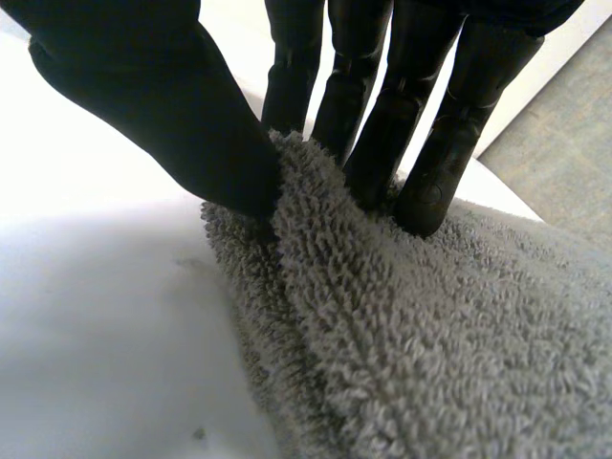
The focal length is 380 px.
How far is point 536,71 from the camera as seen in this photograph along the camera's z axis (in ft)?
2.380

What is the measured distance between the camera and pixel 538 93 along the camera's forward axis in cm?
77.0

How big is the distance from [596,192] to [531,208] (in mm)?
109

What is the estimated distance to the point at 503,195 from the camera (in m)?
0.662

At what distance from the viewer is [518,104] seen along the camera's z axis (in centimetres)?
76.7

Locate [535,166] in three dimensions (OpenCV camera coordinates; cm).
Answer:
(45.9, -11.8, 73.8)

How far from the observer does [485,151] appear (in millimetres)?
834

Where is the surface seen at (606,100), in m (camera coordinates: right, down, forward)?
(0.539, -0.223, 0.662)

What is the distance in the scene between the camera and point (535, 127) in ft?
2.495

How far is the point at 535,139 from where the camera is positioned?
2.475ft

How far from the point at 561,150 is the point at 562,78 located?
156 millimetres

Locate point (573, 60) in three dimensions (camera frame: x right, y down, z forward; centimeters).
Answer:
(52.9, -32.4, 73.0)

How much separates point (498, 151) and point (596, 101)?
18.6 cm

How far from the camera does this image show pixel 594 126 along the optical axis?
0.668m

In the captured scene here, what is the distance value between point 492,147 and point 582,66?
0.686 feet

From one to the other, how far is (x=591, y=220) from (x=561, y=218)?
0.046m

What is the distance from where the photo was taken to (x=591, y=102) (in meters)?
0.683
